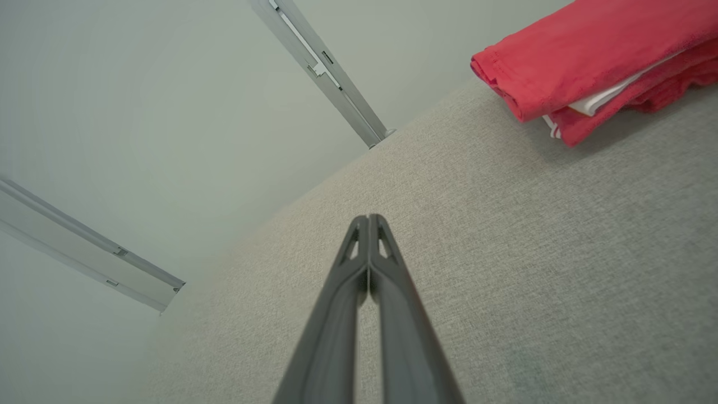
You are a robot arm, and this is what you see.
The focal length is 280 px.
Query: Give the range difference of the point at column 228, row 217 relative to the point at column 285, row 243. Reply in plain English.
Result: From the viewpoint, the point at column 228, row 217 is farther than the point at column 285, row 243 by approximately 18.3 in.
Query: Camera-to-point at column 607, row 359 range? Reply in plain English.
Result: In this image, the depth of the point at column 607, row 359 is roughly 4.9 in.
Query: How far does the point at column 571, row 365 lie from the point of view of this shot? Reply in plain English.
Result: From the viewpoint of this photo, the point at column 571, row 365 is 5.2 in away.
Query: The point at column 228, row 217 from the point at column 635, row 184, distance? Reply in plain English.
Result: The point at column 228, row 217 and the point at column 635, row 184 sit about 35.6 in from each other.
